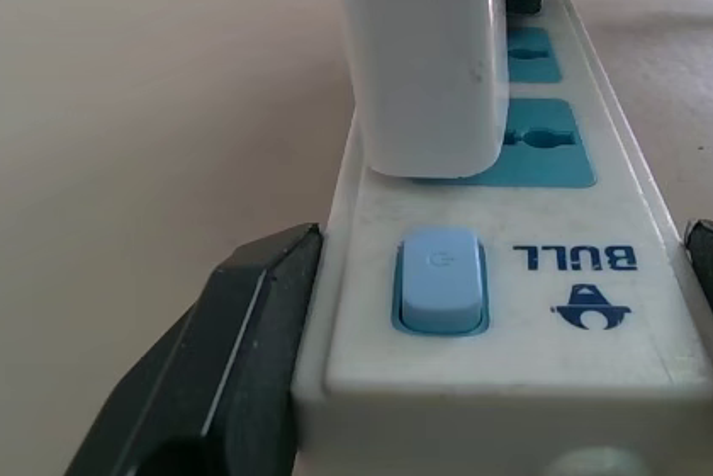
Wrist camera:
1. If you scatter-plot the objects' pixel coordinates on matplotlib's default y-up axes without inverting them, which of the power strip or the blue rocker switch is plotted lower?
the blue rocker switch
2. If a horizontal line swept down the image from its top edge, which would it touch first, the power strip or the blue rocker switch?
the blue rocker switch
